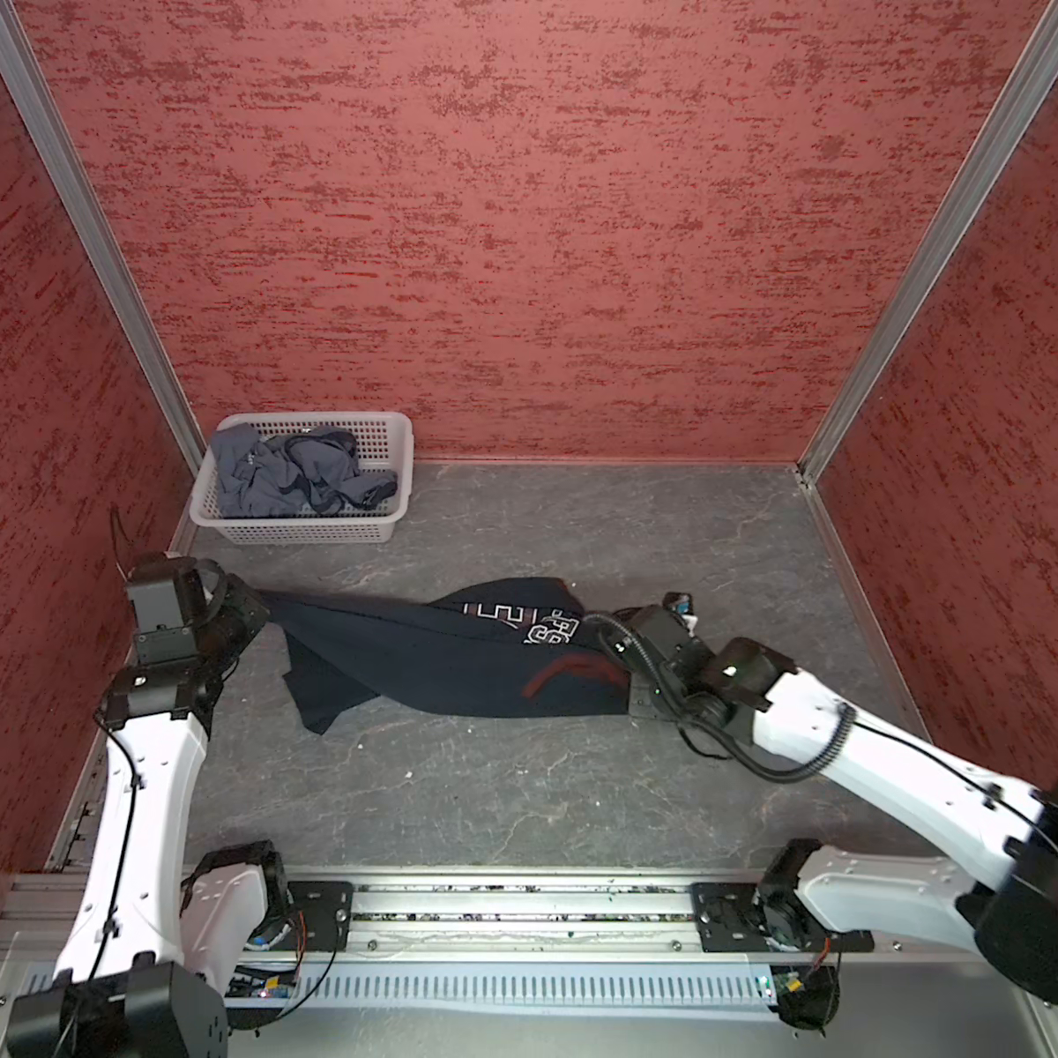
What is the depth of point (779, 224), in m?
0.919
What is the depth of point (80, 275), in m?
0.906
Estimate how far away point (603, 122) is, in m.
0.808
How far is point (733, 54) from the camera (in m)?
0.753
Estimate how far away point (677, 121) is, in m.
0.806
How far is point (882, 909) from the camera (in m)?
0.561
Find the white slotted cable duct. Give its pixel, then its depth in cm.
(320, 987), 70.9 cm
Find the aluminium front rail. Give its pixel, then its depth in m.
(423, 920), 0.764 m
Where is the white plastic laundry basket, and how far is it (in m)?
(384, 441), 1.204 m
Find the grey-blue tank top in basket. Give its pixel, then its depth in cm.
(256, 471), 110.8 cm
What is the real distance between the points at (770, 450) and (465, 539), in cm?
64.0
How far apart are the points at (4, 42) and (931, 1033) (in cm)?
196.7
